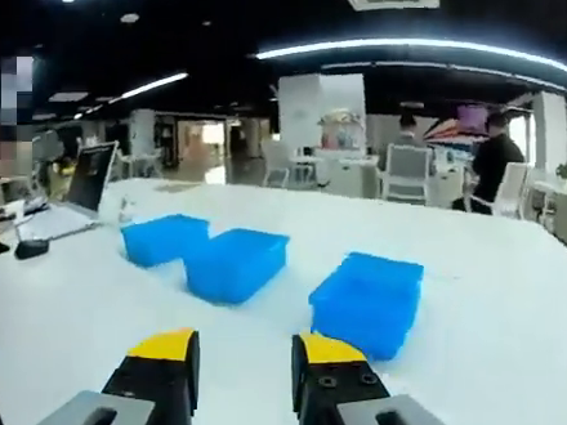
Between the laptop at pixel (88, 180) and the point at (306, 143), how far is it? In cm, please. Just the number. 360
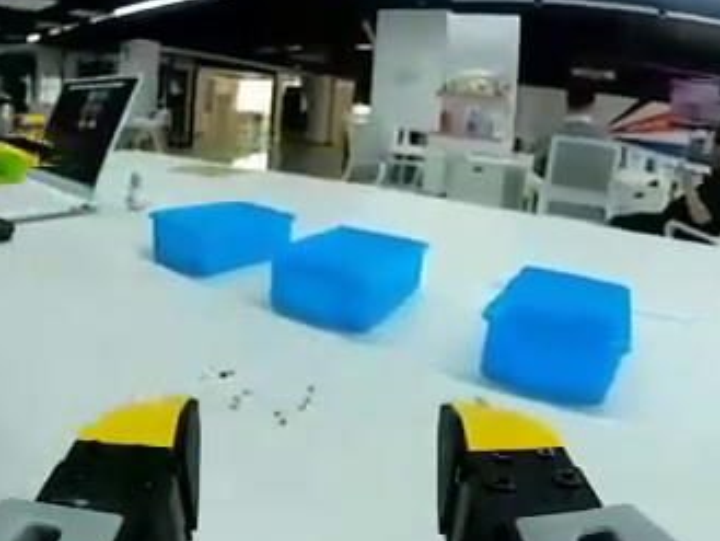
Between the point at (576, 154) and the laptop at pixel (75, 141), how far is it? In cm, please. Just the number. 250
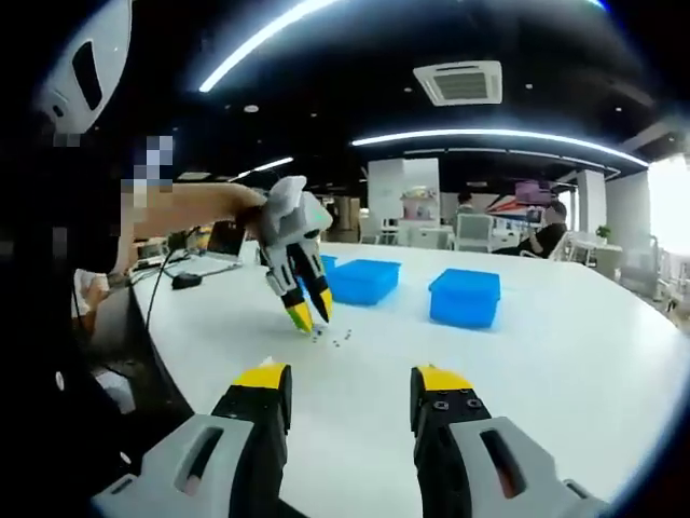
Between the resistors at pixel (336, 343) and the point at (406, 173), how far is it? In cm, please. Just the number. 421
